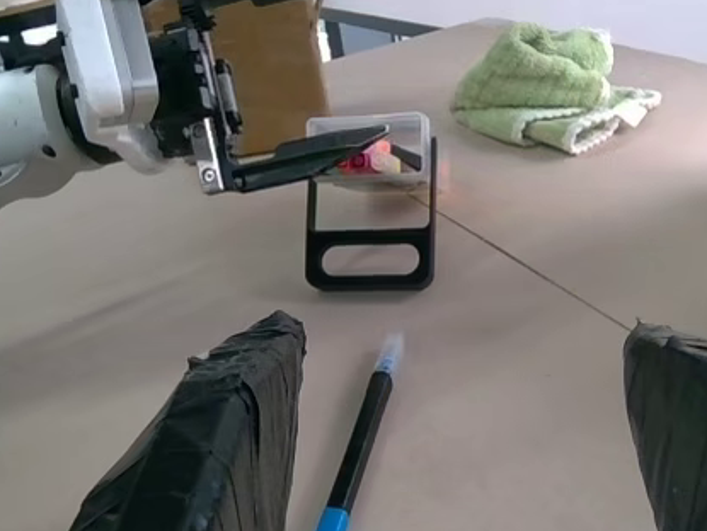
<question>I'd like to know which is nearer the camera: pixel [658, 108] or the pen holder at [367, 237].</question>
<answer>pen holder at [367, 237]</answer>
<question>closest to cam between pixel [602, 232] and pixel [373, 458]?</question>
<answer>pixel [373, 458]</answer>
<question>Depth to pixel [603, 346], please. Use centimeters. Just the number.</question>
<answer>33.6</answer>
<question>Estimate the distance from the camera to pixel [353, 519]. Use centimeters. Just the number.</question>
<answer>27.1</answer>
<question>Who's farther from the camera here, pixel [452, 402] or pixel [295, 359]?</question>
<answer>pixel [452, 402]</answer>
<question>Tell me the distance between the pen holder at [367, 237] and pixel [658, 108]. Use centimeters. Just the number.</question>
<answer>35.6</answer>
<question>What's the length of the vector from pixel [452, 402] to pixel [603, 346], in centimeters? Just the number.</question>
<answer>8.6</answer>
